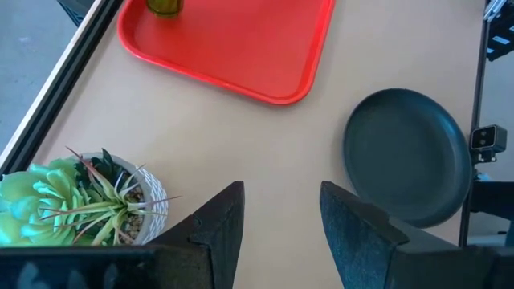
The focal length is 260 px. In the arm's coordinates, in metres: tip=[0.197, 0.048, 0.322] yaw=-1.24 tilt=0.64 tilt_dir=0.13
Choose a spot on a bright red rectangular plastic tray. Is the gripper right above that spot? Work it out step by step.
Bright red rectangular plastic tray: at (243, 44)
Going straight down, the gripper lands at: (237, 214)
Offset right in the image ≈ 0.004 m
Offset up in the image ≈ 0.308 m
Image right, in the arm's axes = (cos(yaw), sin(yaw)) = (cos(-1.24), sin(-1.24)) = (0.325, -0.946)
Image up, in the arm's axes = (-sin(yaw), cos(yaw)) = (0.946, 0.325)
Move = offset right × image right + offset up × image up = 0.004 × (0.325, -0.946) + 0.308 × (0.946, 0.325) = (0.293, 0.096) m
New position = tip + move = (0.197, 0.048) + (0.293, 0.096) = (0.490, 0.144) m
Distance to move = √(0.293² + 0.096²) = 0.308 m
Lined up (within 0.02 m)? 0.308 ≥ 0.02, so no
